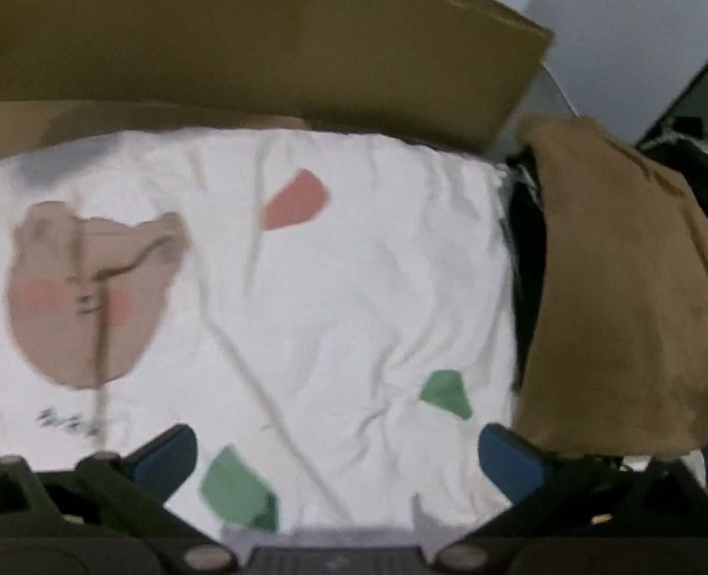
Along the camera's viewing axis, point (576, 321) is 0.323 m out.
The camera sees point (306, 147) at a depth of 0.433 m.
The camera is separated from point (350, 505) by 0.302 m.
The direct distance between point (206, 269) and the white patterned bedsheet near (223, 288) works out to 0.024 m.
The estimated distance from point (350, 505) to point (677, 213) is 0.436 m.
